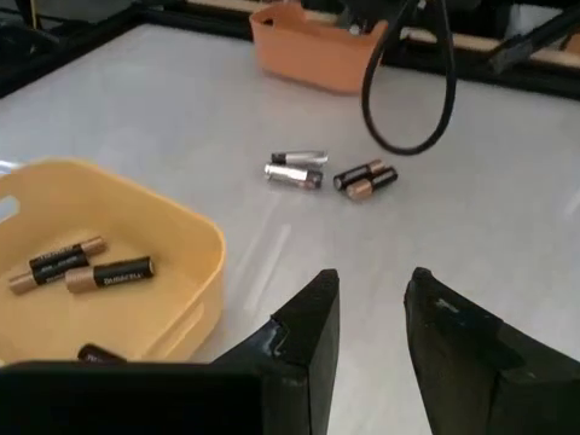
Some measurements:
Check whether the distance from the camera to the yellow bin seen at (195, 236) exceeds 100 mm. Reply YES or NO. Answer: YES.
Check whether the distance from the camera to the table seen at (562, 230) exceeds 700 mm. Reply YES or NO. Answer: NO.
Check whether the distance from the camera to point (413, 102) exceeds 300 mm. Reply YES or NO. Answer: YES.
